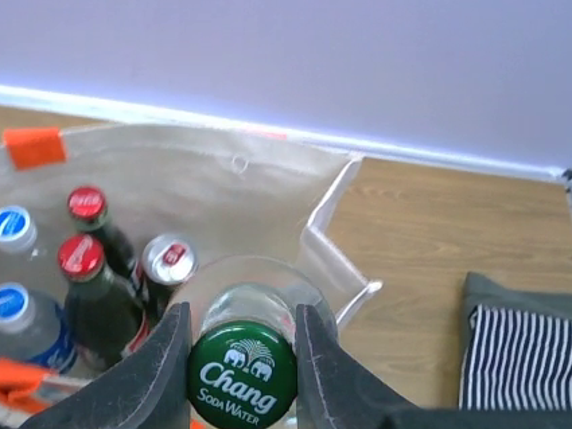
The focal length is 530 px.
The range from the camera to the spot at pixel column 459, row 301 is 26.4 inches.
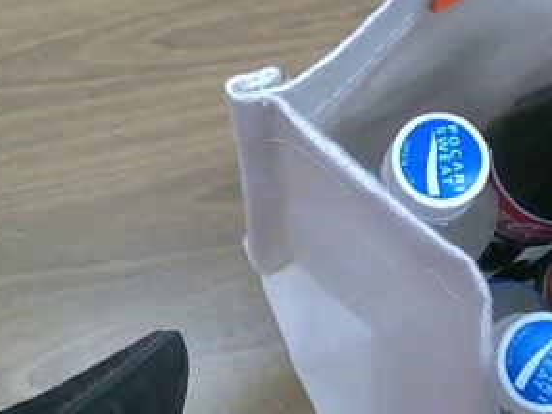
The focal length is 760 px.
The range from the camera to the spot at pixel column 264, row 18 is 17.7 inches.
